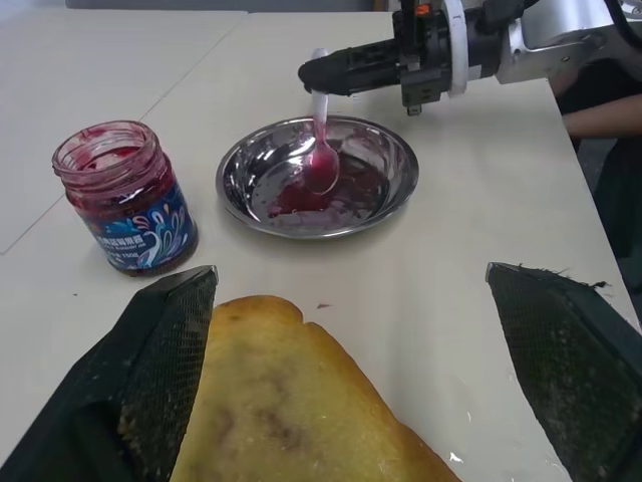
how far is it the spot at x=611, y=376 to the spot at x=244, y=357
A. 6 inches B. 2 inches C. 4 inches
A.
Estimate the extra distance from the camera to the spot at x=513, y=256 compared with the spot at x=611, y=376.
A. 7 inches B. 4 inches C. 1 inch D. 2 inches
A.
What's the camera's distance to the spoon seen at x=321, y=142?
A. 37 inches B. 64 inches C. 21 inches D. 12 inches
D.
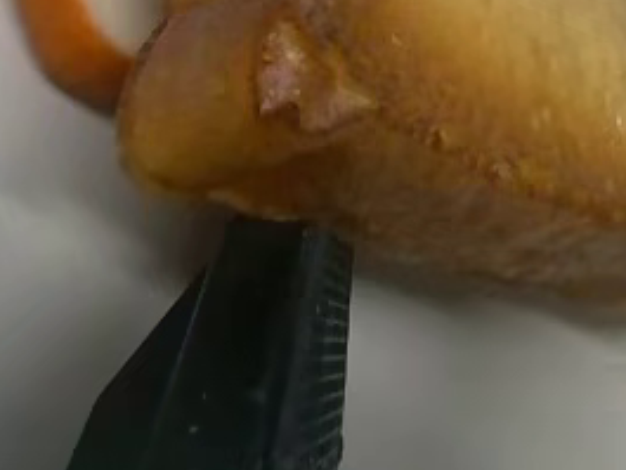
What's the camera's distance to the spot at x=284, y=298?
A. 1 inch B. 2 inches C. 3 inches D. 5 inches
C.
